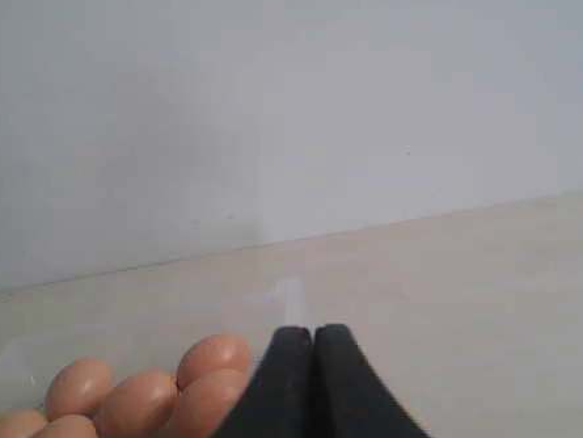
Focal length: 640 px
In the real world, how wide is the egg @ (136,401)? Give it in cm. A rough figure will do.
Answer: Maybe 4 cm.
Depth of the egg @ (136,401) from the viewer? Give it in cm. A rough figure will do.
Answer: 44 cm from the camera.
